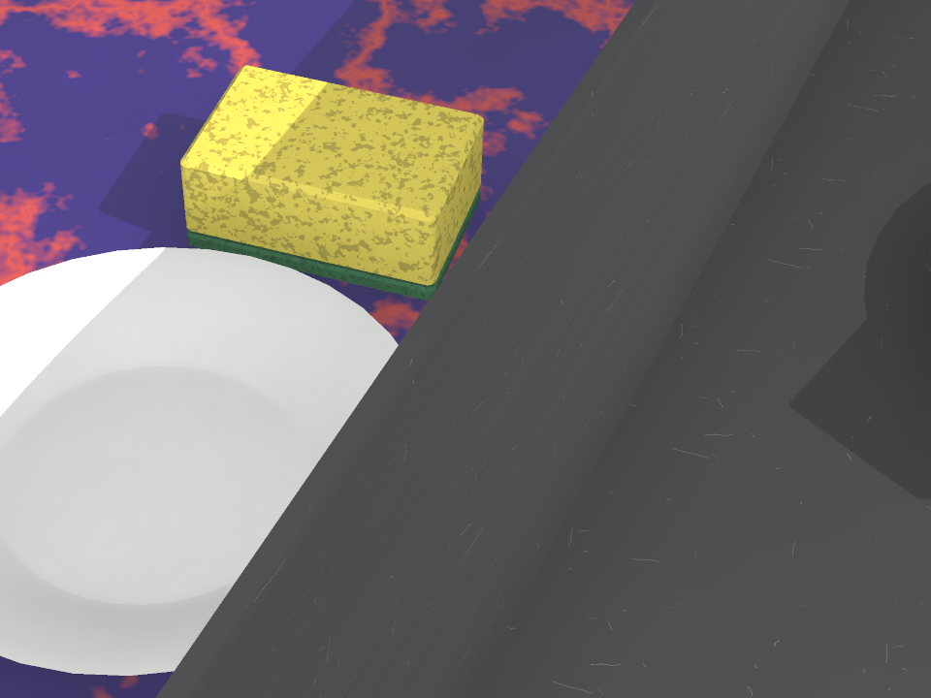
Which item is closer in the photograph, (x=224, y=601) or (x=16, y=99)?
(x=224, y=601)

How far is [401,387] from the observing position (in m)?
0.370

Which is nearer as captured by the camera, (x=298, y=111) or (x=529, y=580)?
(x=529, y=580)

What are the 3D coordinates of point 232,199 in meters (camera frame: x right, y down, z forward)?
(-0.076, -0.049, 0.622)

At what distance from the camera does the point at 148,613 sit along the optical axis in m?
0.528

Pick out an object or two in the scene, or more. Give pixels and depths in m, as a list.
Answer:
- plate (157,441): 0.576 m

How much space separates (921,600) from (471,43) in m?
0.296

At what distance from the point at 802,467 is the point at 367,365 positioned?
13.7 cm

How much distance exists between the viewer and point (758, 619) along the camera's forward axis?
0.537 m

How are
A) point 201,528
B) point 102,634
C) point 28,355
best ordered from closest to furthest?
point 102,634 → point 201,528 → point 28,355

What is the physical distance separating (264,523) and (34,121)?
0.213 metres

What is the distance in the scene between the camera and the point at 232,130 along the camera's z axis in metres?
0.629

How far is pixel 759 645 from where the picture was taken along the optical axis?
0.531 metres

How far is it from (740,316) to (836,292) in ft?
0.118

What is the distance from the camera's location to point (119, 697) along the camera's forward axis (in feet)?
1.691

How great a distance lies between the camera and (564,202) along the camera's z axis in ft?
1.446

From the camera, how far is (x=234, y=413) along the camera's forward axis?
1.920 feet

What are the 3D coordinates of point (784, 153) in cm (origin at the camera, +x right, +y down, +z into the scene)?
(11.5, -7.1, 68.5)
